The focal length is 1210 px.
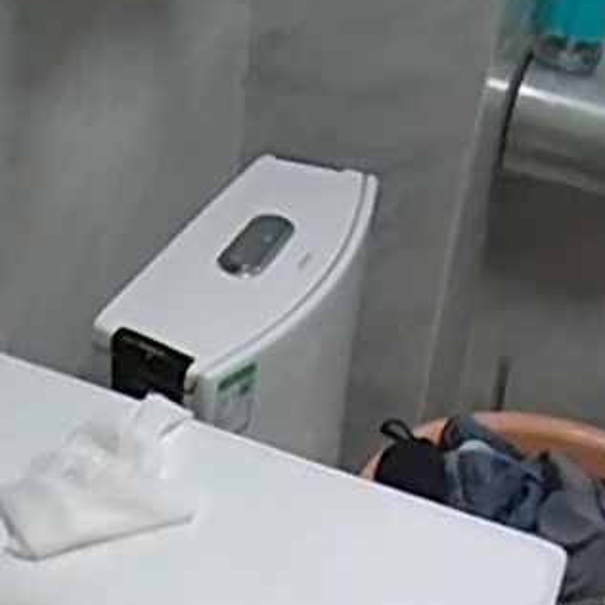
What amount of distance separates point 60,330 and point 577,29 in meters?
0.808

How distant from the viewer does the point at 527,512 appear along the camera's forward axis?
102.7cm

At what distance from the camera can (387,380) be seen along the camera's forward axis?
1.491 m

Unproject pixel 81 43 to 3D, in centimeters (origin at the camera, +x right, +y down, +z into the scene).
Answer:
(-18.8, -22.0, 101.5)

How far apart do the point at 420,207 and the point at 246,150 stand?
0.205 meters

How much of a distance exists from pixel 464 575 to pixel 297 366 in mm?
599

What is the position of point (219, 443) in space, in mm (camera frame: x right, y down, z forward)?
(-53, 89, 764)

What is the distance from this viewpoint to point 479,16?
4.548 feet

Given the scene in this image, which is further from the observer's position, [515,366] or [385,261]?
[515,366]

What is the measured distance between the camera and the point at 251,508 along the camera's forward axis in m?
0.730

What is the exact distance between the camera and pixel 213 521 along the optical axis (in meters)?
0.717

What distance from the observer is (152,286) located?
0.981 metres

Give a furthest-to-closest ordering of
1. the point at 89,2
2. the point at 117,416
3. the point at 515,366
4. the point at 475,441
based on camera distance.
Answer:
the point at 515,366
the point at 475,441
the point at 89,2
the point at 117,416

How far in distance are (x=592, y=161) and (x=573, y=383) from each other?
1.387 feet

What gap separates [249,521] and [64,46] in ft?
1.518

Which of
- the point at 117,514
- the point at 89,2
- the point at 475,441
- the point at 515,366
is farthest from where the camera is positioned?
the point at 515,366

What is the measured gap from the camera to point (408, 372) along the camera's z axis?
4.850 feet

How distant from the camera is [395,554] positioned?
72.3 centimetres

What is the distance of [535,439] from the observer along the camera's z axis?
1201 mm

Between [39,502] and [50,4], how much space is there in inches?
16.64

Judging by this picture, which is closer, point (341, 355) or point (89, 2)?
point (89, 2)

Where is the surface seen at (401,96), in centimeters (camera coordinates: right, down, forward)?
(11.4, -23.8, 139.5)

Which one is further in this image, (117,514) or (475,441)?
(475,441)
